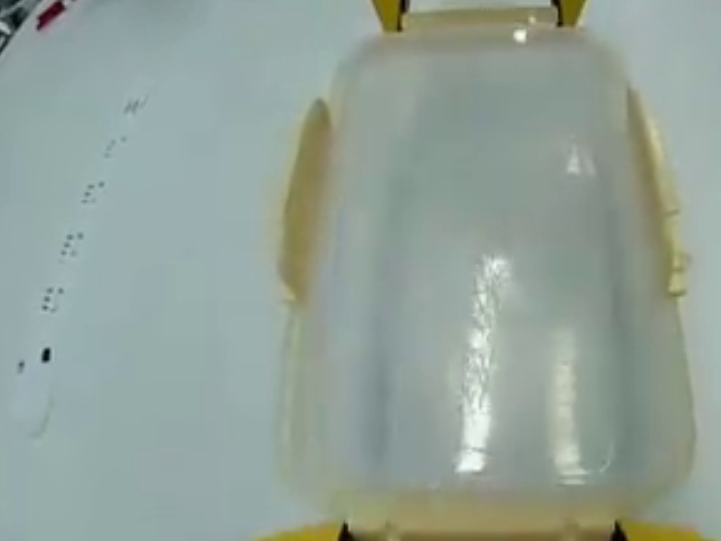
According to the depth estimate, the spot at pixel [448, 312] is 18.7 cm from the camera.
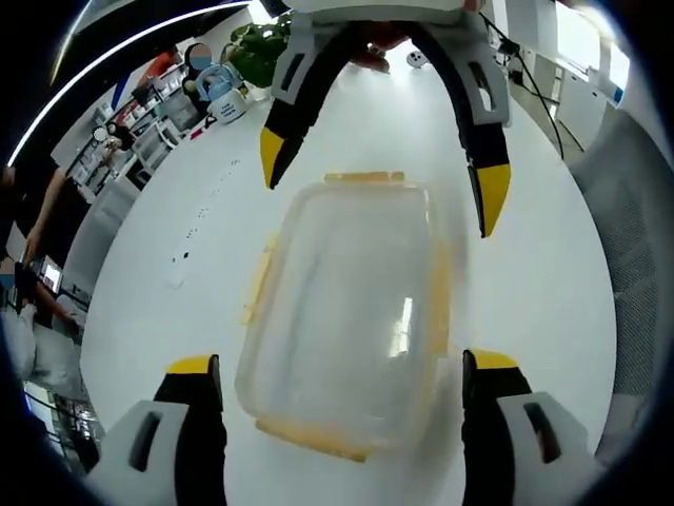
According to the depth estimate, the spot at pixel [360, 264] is 20.6 cm from the camera.
